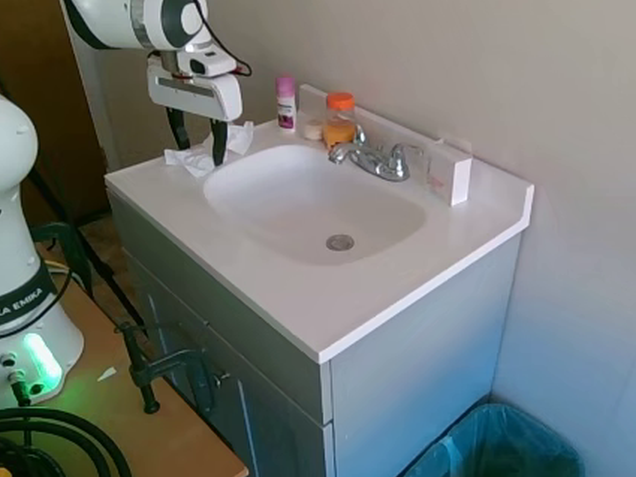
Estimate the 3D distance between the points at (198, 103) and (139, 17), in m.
0.195
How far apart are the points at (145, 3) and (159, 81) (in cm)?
22.5
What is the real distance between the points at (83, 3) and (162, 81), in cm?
21.6
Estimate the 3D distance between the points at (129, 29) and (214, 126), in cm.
21.9
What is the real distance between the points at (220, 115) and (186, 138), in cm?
14.6
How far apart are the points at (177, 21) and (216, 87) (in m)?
0.131
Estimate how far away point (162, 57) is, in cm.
99.0
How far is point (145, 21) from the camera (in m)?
0.861
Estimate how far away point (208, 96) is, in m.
1.010
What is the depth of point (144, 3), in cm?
85.5
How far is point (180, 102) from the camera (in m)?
1.054
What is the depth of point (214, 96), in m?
1.003
